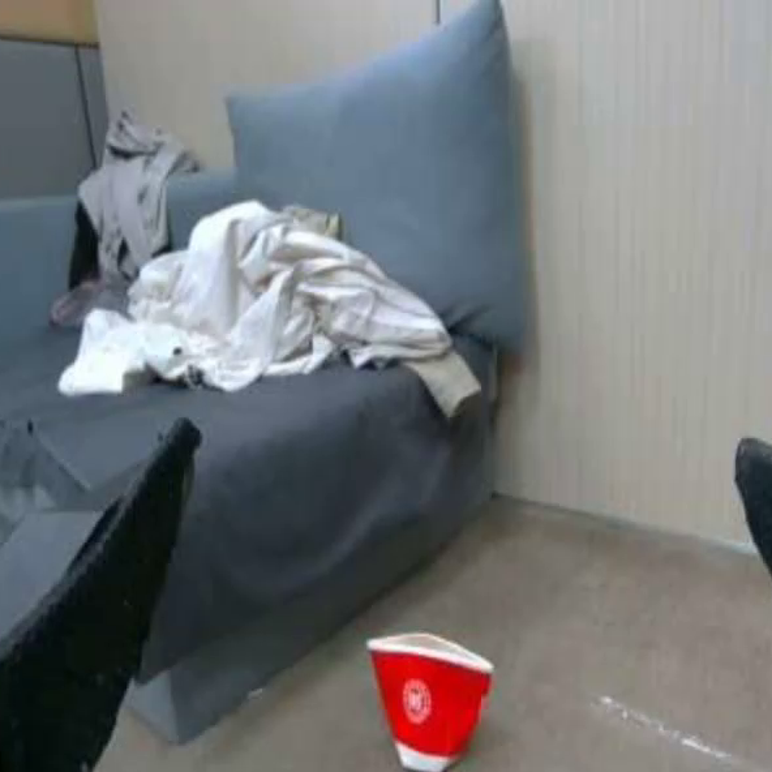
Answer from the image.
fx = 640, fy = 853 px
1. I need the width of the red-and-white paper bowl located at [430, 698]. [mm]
130 mm
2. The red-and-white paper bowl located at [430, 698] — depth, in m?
0.711 m
